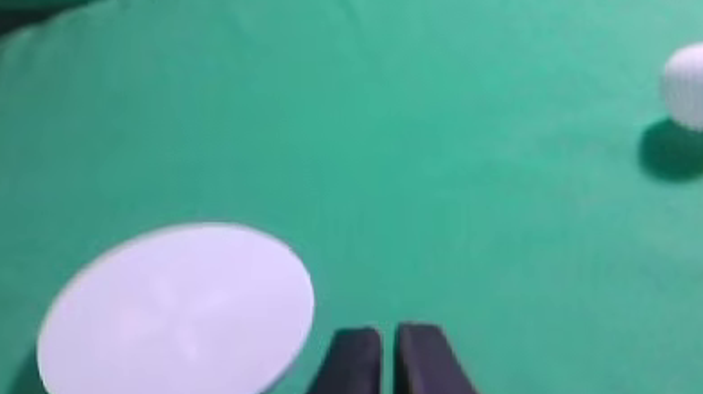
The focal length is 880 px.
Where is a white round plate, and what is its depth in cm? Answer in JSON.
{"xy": [174, 326], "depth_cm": 38.3}
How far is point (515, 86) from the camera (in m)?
0.476
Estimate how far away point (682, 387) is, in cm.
30.8
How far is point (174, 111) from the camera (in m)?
0.544
